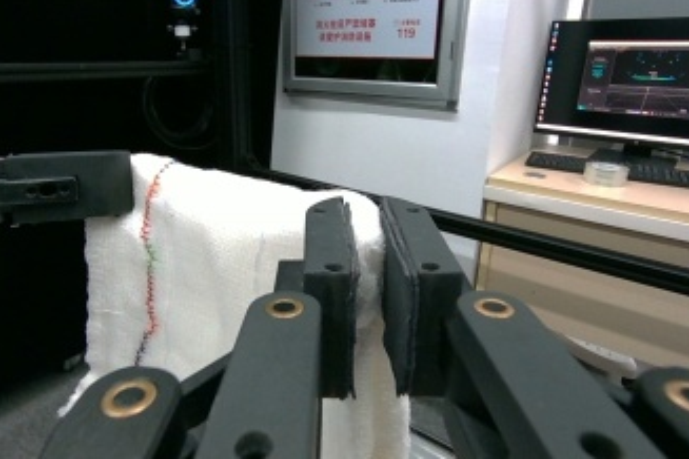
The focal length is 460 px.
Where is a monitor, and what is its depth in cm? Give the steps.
Pixel: (658, 85)
Edges: (651, 20), (655, 148)
Apparent span = sqrt((655 - 651)^2 + (148 - 20)^2) = 128 px
Real span: about 36.7 cm
Distance from the camera = focal length * real span / apparent span = 460 * 36.7 / 128 = 131.9 cm
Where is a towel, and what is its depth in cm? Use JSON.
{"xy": [184, 257], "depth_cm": 16.8}
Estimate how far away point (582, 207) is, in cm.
112.6
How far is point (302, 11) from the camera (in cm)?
147.1
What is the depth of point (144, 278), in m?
0.181
